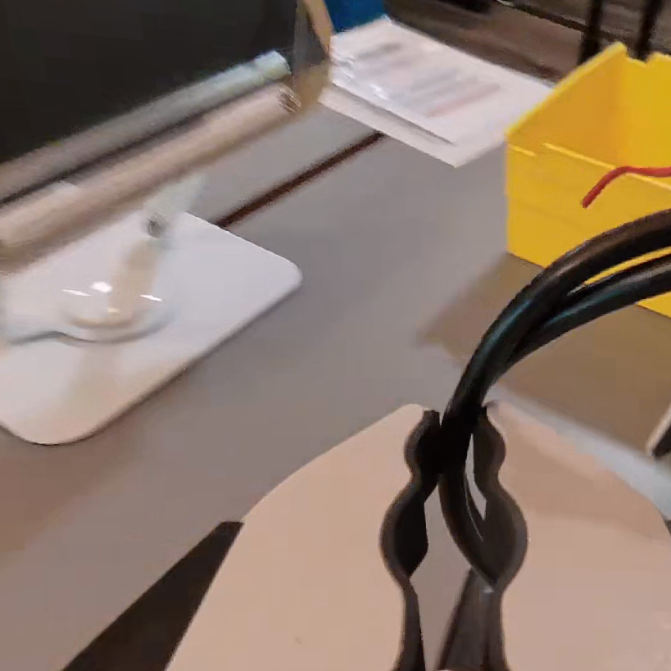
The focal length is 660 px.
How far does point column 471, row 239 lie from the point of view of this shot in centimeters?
Around 56.8 centimeters.
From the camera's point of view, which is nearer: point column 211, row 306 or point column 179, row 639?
Point column 179, row 639.
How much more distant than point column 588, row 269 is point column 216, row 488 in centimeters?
Around 28.7 centimeters.
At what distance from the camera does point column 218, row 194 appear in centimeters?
Around 64.2 centimeters.
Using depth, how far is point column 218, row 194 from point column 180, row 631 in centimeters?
Around 58.8 centimeters.
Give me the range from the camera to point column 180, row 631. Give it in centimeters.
Around 7.8 centimeters.
